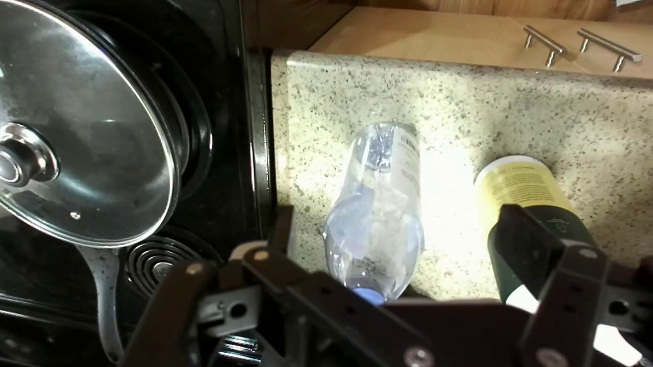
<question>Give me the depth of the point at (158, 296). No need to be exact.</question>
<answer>4 in</answer>
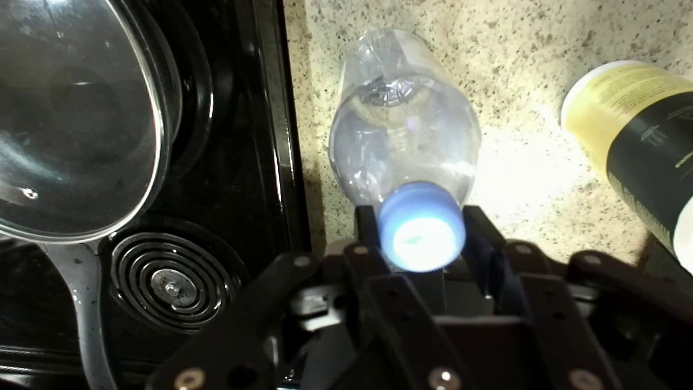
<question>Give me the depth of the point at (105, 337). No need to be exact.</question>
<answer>15 in</answer>
